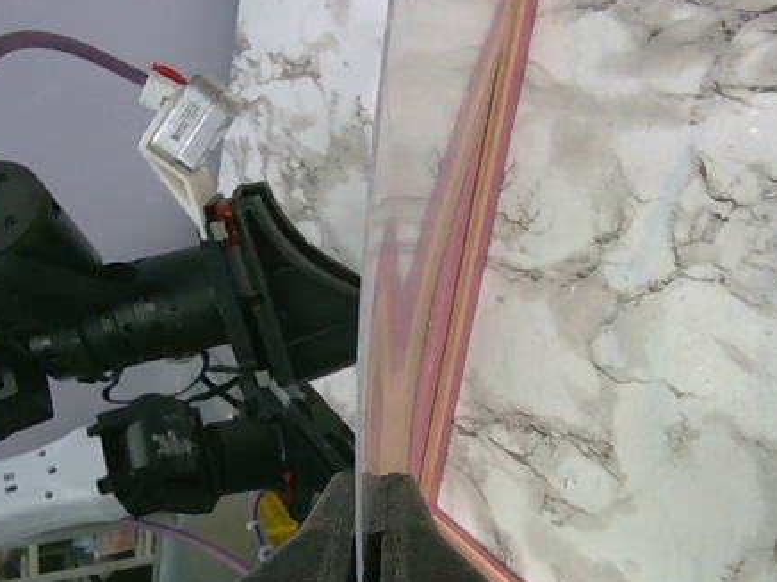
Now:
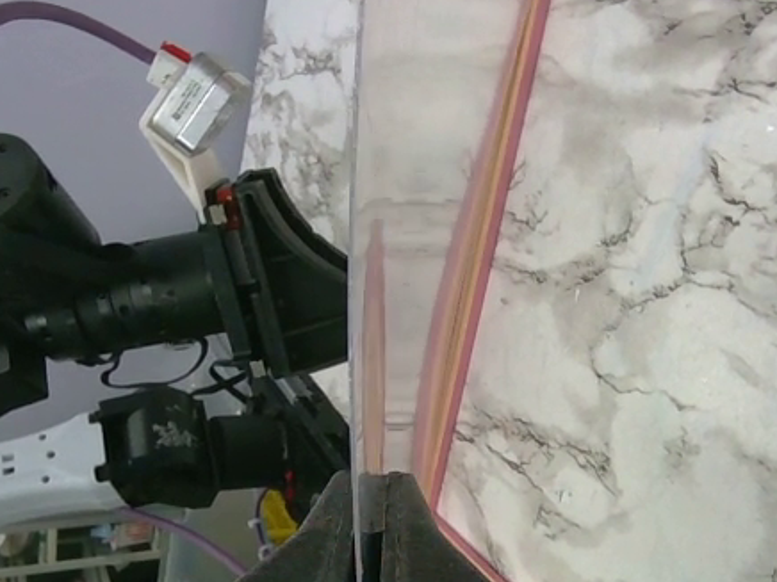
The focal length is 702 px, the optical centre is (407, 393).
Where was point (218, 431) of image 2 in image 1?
[215, 437]
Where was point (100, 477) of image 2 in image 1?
[103, 490]
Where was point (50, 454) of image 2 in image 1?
[52, 470]
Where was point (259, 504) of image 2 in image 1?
[256, 506]
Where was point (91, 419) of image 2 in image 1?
[90, 432]
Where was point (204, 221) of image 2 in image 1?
[205, 238]
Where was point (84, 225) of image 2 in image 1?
[86, 247]
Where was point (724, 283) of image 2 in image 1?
[716, 276]
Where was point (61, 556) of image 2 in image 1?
[43, 569]
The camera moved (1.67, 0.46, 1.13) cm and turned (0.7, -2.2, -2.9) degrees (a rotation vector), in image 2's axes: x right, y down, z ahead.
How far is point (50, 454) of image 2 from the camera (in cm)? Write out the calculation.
In image 1: (52, 470)
Lens distortion: small
With the camera's turn undone = (52, 470) rotated by (-0.7, 2.2, 2.9) degrees = (81, 460)
Shift in x = 81 - 50 = 31 px
Pixels from centre = 81 - 407 = -326 px
Depth = (focal length * move right - pixels from centre * move ahead) / shift = (702 * 1.67 - (-326) * 1.13) / 31 = (1172.34 - (-368.38)) / 31 = 1540.72 / 31 = 49.7 cm
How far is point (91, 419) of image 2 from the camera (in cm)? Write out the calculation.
In image 1: (90, 432)
Lens distortion: small
With the camera's turn undone = (90, 432) rotated by (-0.7, 2.2, 2.9) degrees = (120, 425)
Shift in x = 120 - 91 = 29 px
Pixels from centre = 120 - 407 = -287 px
Depth = (focal length * move right - pixels from centre * move ahead) / shift = (702 * 1.67 - (-287) * 1.13) / 29 = (1172.34 - (-324.31)) / 29 = 1496.65 / 29 = 51.6 cm
